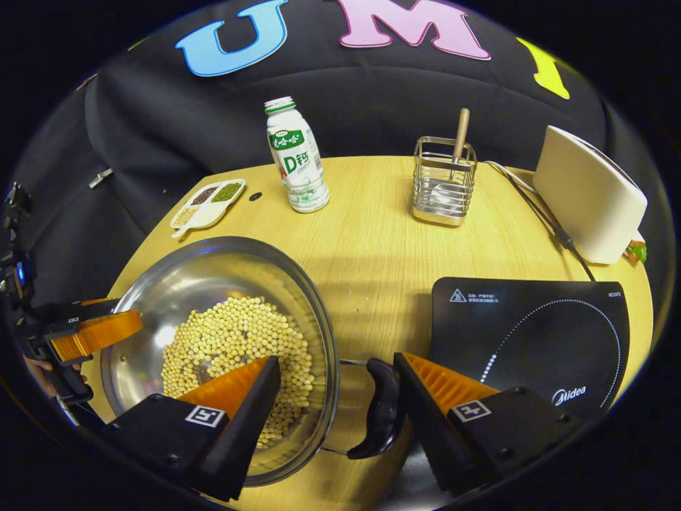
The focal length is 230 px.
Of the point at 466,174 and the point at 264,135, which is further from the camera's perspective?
the point at 264,135

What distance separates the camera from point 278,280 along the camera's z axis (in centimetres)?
20.6

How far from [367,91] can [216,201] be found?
0.47 metres

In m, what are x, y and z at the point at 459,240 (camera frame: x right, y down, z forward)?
(0.154, -0.022, 0.267)

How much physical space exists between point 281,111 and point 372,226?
0.719ft

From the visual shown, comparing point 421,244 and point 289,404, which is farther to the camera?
point 421,244

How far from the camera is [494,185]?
33.9 cm

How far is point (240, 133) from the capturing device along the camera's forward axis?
0.51 metres

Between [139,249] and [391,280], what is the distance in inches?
22.27

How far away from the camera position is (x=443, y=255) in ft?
0.84

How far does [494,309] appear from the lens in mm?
147

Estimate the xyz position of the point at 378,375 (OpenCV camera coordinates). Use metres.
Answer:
(0.024, 0.084, 0.124)

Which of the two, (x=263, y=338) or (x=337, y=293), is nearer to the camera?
(x=263, y=338)

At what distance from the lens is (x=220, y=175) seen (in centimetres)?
56.1

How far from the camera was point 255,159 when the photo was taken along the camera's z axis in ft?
1.91

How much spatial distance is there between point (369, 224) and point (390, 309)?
0.14 m

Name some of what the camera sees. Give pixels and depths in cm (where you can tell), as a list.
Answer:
- white bottle (295, 156): 27.8 cm
- pot (197, 284): 23.0 cm
- wooden stick (462, 133): 25.1 cm
- black induction cooktop (538, 341)
- white toaster (587, 195)

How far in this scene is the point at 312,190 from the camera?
0.33 meters
